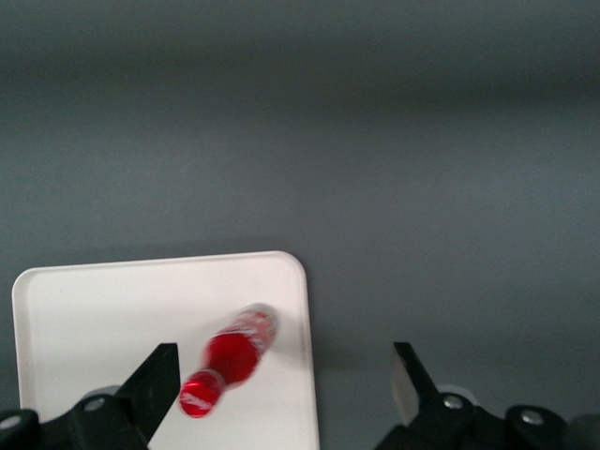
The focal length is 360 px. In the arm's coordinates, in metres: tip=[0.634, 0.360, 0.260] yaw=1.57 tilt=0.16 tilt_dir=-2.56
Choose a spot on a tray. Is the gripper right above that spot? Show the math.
Tray: pixel (112, 319)
Where the gripper would land: (317, 271)
Gap right in the image ≈ -0.250 m
Gap up in the image ≈ -0.055 m
Image right, in the arm's axes = (cos(yaw), sin(yaw)) = (cos(1.57), sin(1.57)) = (0.001, 1.000)
Image up, in the arm's axes = (-sin(yaw), cos(yaw)) = (-1.000, 0.001)
Move = gap right × image right + gap up × image up = -0.250 × (0.001, 1.000) + (-0.055) × (-1.000, 0.001) = (0.055, -0.250) m
Target = tip + move = (0.634, 0.360) + (0.055, -0.250) = (0.689, 0.110) m
Distance to move = √(0.055² + (-0.250)²) = 0.256 m
Lined up (within 0.02 m)? 0.256 ≥ 0.02, so no
